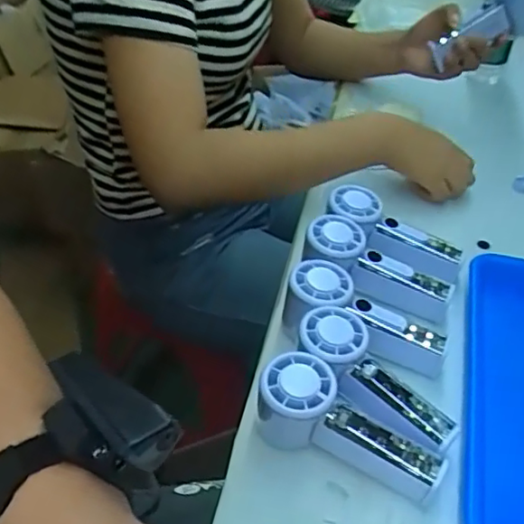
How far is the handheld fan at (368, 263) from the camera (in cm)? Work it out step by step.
Opposite edges: (308, 227), (446, 312)
Real size ≈ 15.9 cm
Apparent size = √((446 − 308)² + (312 − 227)²) = 162 px
Focal length ≈ 580 px
Depth = focal length × real size ÷ apparent size = 580 × 15.9 ÷ 162 = 56.9 cm
